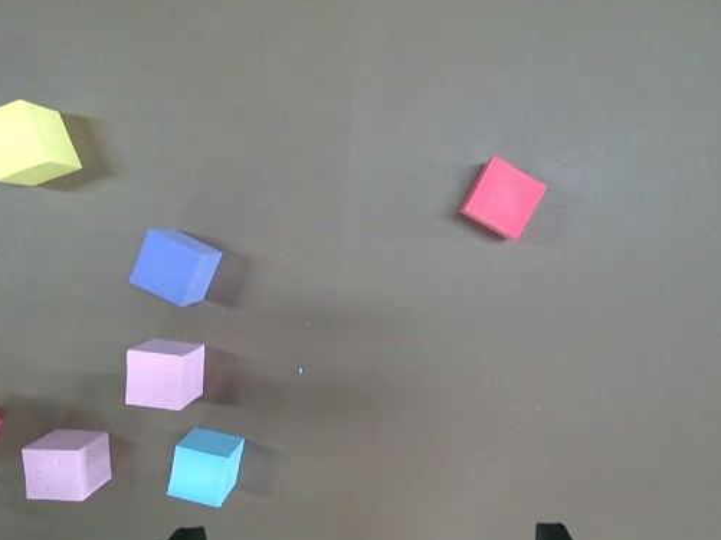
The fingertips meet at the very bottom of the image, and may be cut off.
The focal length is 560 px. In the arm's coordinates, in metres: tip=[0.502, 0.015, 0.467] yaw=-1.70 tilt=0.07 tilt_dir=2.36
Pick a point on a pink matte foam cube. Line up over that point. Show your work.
Pink matte foam cube: pixel (502, 199)
Spot straight below the gripper: (412, 315)
Offset right in the image ~ 0.091 m
Offset up in the image ~ 0.121 m
Image right, in the arm's axes = (cos(yaw), sin(yaw)) = (cos(-1.70), sin(-1.70)) = (-0.129, -0.992)
Image up, in the arm's axes = (-sin(yaw), cos(yaw)) = (0.992, -0.129)
Move = offset right * image right + offset up * image up = 0.091 * (-0.129, -0.992) + 0.121 * (0.992, -0.129) = (0.108, -0.106) m
Target = tip + move = (0.502, 0.015) + (0.108, -0.106) = (0.610, -0.091) m
Length of the move = sqrt(0.108**2 + (-0.106)**2) = 0.151 m
Lined up before the move (within 0.02 m)? 0.151 >= 0.02, so no
